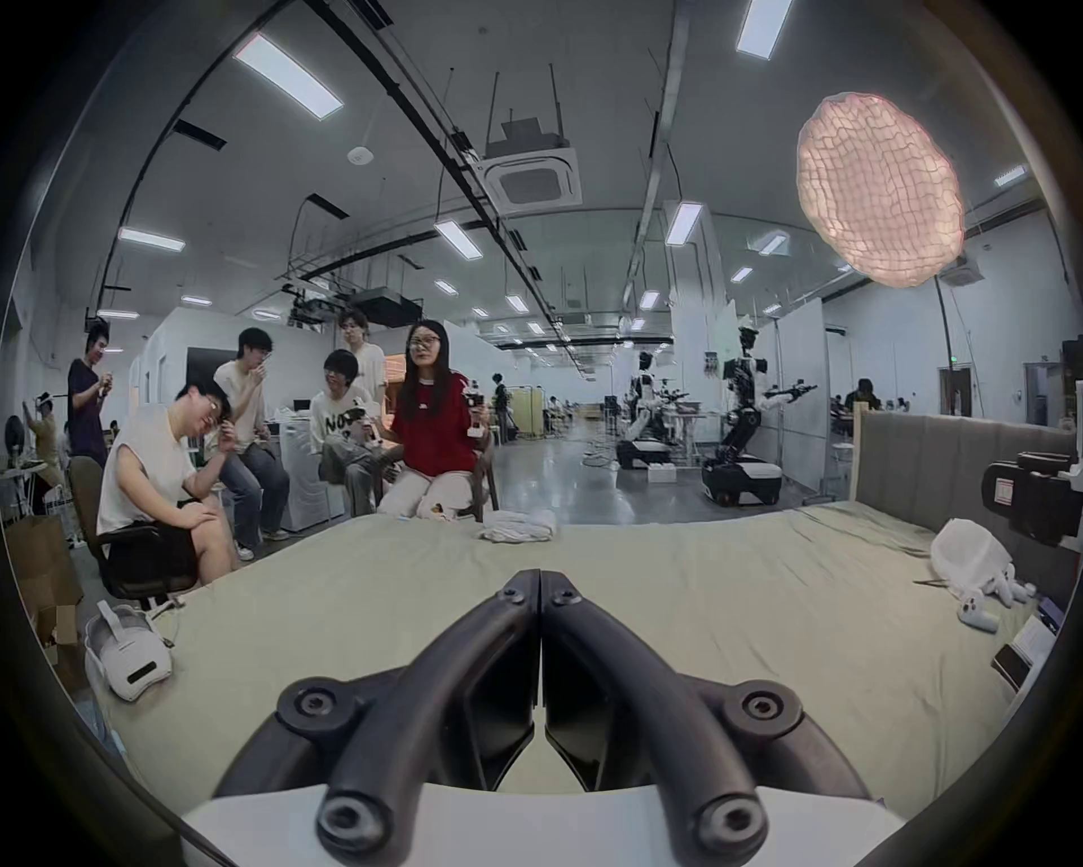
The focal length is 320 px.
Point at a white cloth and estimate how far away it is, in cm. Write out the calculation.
Location: (502, 525)
Opposite edges: (482, 527), (556, 525)
Size in the image = √((556 - 482)² + (527 - 525)²) = 74 px
Real size ≈ 22.4 cm
Depth = focal length × real size / size in the image = 320 × 22.4 / 74 = 96.9 cm
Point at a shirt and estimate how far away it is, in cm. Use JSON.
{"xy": [434, 441], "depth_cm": 135.7}
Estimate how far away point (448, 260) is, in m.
6.638
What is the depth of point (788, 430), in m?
2.760
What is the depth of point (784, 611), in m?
0.427
